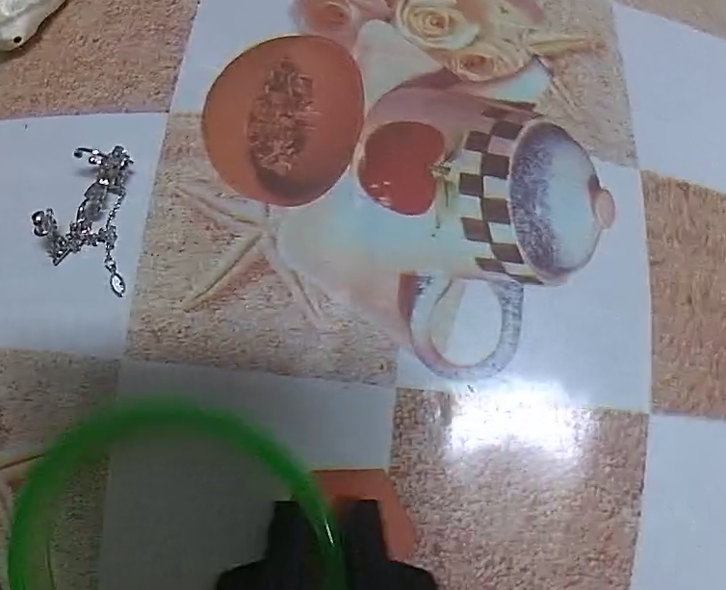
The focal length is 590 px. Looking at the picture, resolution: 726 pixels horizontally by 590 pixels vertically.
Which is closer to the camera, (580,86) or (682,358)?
(682,358)

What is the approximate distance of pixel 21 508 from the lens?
11.5 cm

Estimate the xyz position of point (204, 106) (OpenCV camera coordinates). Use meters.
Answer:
(-0.041, -0.052, 0.150)

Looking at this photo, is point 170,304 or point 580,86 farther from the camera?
point 580,86

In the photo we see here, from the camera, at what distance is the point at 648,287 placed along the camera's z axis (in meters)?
0.142

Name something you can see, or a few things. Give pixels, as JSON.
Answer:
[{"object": "bangle", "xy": [106, 456]}]

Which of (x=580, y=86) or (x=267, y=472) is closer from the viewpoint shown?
(x=267, y=472)

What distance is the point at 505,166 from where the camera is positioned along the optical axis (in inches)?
5.87

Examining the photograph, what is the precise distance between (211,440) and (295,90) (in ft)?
0.303

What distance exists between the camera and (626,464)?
0.130m

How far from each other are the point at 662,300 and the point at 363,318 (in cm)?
7.9

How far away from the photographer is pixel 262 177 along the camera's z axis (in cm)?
14.4

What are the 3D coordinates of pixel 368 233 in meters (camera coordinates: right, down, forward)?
(0.001, -0.015, 0.142)

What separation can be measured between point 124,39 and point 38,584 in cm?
15.2

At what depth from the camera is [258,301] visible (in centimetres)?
13.6

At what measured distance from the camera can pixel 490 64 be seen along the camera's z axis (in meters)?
0.158

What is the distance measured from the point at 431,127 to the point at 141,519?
120mm

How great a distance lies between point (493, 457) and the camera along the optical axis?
129mm
